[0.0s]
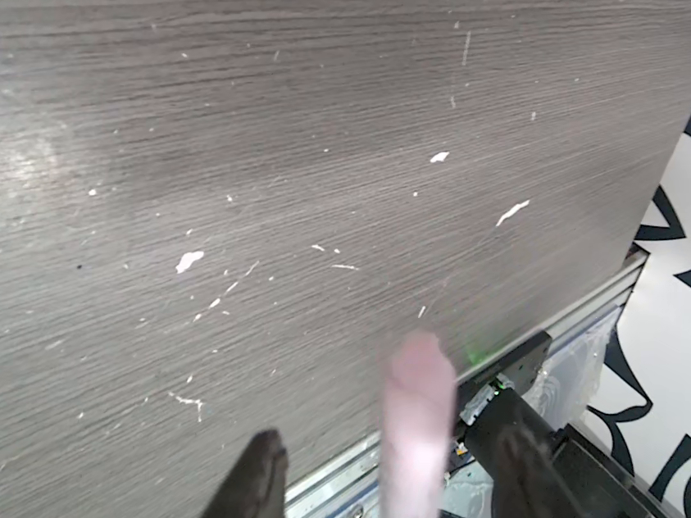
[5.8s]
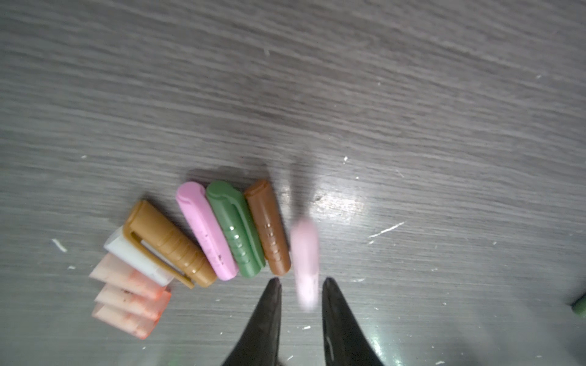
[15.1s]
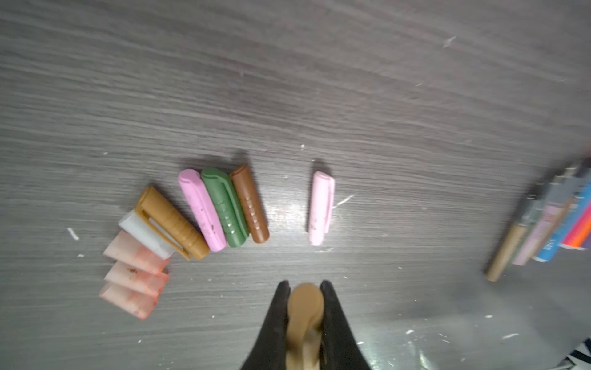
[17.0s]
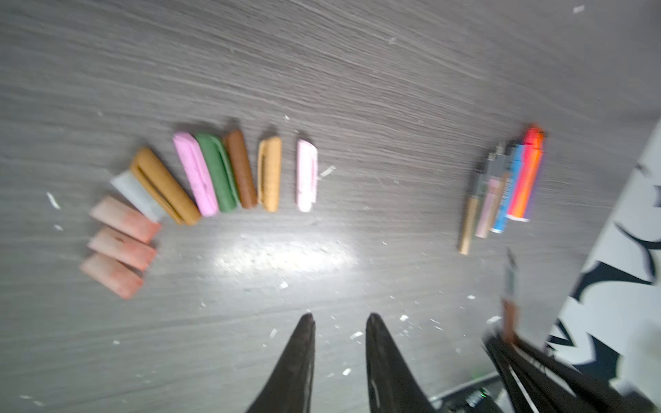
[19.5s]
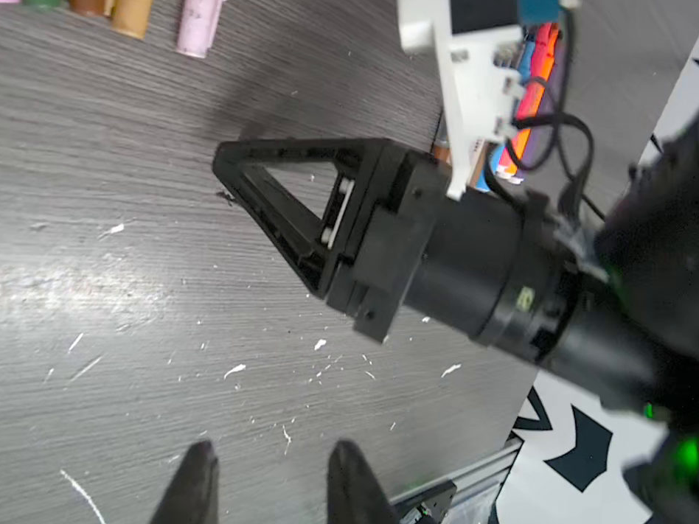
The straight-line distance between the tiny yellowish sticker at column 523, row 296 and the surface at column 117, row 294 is 7.2 in.
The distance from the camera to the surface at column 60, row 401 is 9.3 in.
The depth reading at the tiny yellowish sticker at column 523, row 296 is 8.1 in.
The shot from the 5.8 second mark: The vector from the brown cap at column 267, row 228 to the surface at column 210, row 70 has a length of 2.7 in.
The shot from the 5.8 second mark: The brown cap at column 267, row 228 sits 4.0 in from the camera.
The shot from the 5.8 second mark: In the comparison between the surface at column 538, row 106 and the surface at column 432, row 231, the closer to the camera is the surface at column 538, row 106.
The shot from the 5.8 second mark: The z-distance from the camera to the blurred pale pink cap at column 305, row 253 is 4.7 in.
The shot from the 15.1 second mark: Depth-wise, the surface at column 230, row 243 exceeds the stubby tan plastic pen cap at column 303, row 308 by 3.1 in.
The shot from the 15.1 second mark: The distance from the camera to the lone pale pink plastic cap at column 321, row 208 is 6.1 in.
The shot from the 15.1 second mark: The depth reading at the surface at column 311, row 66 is 4.9 in.
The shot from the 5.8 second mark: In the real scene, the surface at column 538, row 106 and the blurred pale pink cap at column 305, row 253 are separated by 5.2 in, point to point.
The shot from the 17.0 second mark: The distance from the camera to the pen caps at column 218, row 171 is 6.8 in.
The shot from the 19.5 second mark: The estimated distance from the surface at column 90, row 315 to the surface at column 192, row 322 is 2.4 in.
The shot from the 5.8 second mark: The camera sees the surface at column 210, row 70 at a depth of 3.1 in.
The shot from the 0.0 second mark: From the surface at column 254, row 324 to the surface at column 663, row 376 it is 23.7 in.
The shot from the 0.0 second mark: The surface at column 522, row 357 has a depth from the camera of 20.2 in.
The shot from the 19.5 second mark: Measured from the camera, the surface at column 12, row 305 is 7.8 in away.
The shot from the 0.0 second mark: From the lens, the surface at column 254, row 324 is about 10.5 in away.
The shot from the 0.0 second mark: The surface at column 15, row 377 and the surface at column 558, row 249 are 15.6 in apart.
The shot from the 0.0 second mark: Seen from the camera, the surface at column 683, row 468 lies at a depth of 27.3 in.
